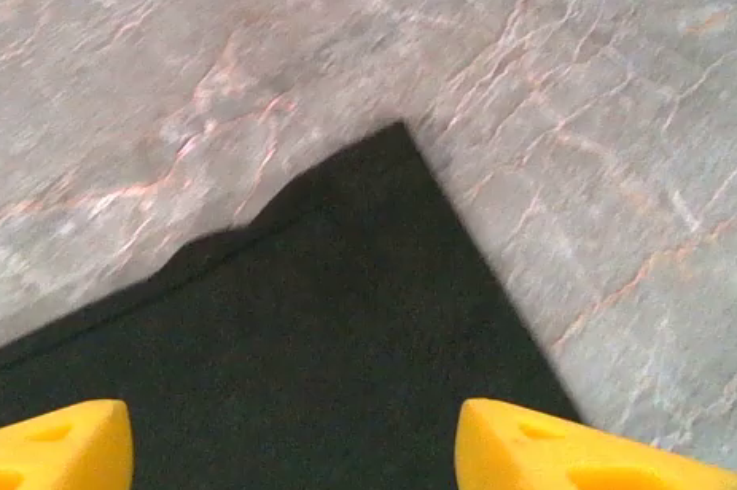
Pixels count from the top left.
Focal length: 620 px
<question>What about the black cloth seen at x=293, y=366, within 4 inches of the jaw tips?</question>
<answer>yes</answer>
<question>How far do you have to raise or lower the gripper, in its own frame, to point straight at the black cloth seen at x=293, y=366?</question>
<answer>1.0 inches down</answer>
